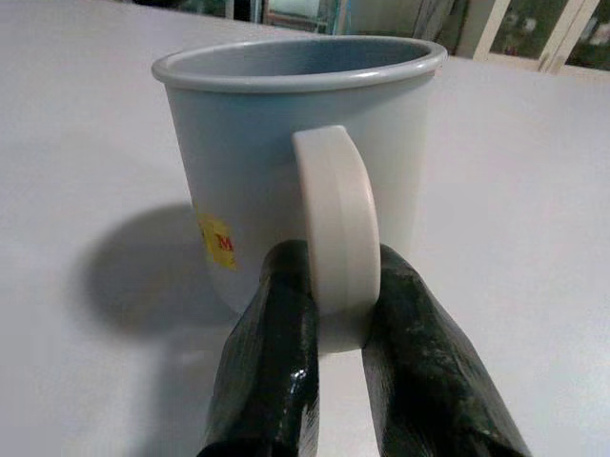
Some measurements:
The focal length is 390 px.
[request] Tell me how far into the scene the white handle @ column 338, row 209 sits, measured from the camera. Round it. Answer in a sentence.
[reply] From the lens, the white handle @ column 338, row 209 is about 7 centimetres away.
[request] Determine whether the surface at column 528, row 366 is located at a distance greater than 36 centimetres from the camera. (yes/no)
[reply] no
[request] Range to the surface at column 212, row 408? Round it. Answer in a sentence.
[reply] The depth of the surface at column 212, row 408 is 6 centimetres.
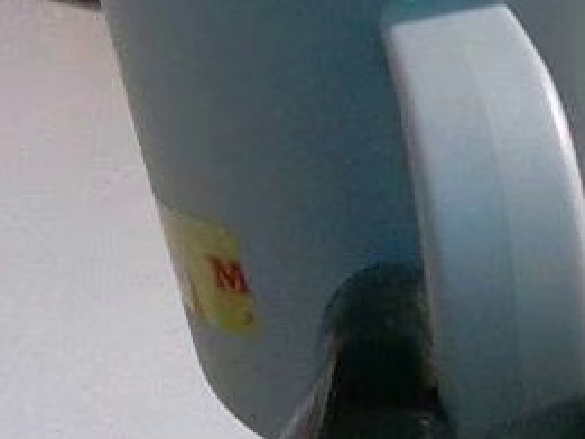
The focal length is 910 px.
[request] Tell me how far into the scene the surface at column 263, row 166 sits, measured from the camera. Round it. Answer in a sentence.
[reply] From the lens, the surface at column 263, row 166 is about 11 centimetres away.
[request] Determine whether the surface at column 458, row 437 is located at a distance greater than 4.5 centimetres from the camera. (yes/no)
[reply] yes
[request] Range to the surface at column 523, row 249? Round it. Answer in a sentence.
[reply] The depth of the surface at column 523, row 249 is 6 centimetres.
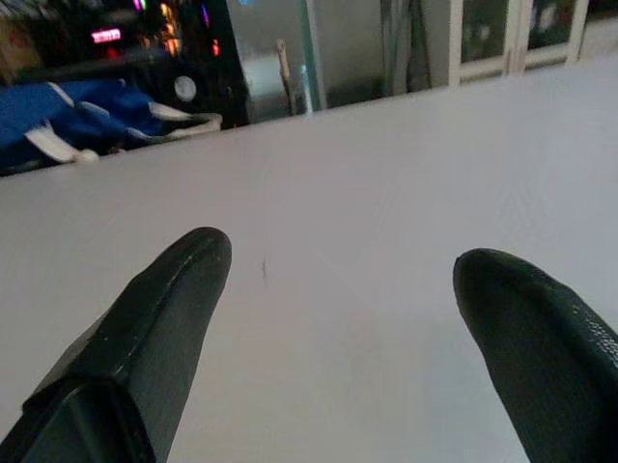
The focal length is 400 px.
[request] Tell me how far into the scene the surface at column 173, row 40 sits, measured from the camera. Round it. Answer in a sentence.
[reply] From the lens, the surface at column 173, row 40 is about 110 centimetres away.
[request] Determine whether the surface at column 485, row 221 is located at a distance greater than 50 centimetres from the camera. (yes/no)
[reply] no
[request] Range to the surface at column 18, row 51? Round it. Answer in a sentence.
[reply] The depth of the surface at column 18, row 51 is 100 centimetres.
